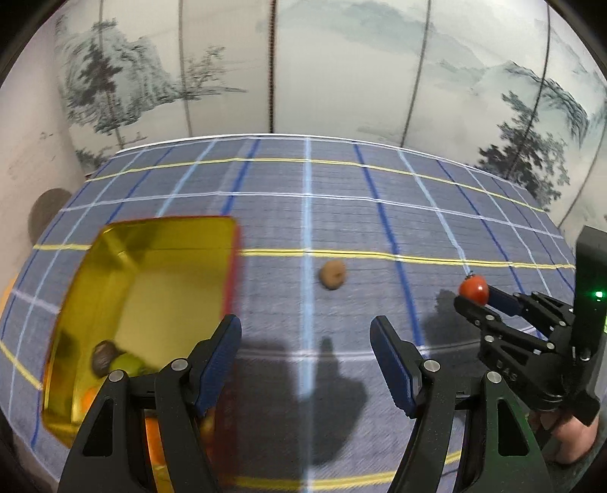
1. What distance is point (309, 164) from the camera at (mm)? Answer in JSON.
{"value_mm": 380}
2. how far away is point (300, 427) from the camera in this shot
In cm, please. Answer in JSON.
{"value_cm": 13.9}
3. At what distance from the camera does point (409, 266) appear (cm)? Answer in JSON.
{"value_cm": 24.3}
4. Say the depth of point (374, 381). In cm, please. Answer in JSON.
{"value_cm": 16.3}
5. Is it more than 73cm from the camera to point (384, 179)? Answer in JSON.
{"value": false}
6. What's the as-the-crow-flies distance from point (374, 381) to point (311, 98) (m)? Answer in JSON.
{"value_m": 0.812}
